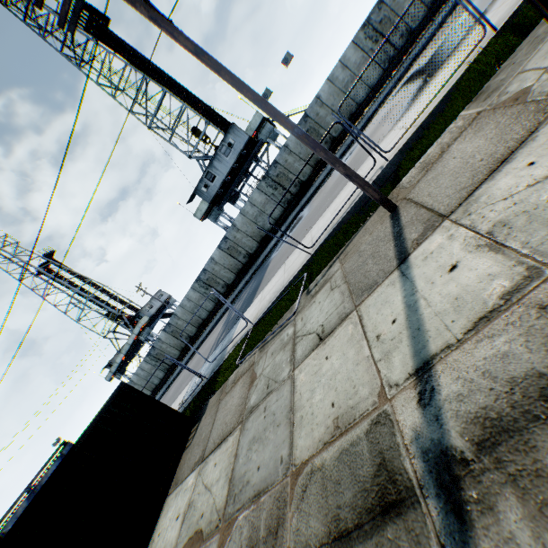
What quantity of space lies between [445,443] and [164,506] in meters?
8.61

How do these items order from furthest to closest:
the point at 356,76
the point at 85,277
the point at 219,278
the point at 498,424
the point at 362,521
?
the point at 85,277
the point at 219,278
the point at 356,76
the point at 362,521
the point at 498,424

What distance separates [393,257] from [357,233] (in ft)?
7.81

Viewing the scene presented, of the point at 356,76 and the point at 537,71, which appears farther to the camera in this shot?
the point at 356,76

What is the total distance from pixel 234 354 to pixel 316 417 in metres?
7.17

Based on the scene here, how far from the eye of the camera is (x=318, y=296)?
7.25m

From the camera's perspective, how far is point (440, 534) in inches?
85.3

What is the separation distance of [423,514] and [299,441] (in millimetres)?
2255

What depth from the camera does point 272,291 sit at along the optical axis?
12111 mm

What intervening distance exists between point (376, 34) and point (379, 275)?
20389 mm

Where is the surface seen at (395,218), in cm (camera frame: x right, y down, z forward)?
(254, -115, 604)

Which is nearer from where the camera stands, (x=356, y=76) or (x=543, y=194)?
(x=543, y=194)

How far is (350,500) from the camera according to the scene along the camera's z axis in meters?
2.99

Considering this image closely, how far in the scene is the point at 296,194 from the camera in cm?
2253

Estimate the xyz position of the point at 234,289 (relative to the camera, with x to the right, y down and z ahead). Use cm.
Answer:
(-355, 144, 2610)

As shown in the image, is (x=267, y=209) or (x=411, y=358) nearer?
(x=411, y=358)

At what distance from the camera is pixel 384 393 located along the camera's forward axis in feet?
11.4

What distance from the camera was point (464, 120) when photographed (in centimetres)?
596

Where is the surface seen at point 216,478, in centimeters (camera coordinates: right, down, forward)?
(-122, 436, 608)

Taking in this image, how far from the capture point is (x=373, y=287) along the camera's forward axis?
17.0 feet

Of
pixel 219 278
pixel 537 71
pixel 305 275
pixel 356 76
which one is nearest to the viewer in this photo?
pixel 537 71

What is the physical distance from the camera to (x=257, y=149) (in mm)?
26145

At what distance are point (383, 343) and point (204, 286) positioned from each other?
23.8 meters
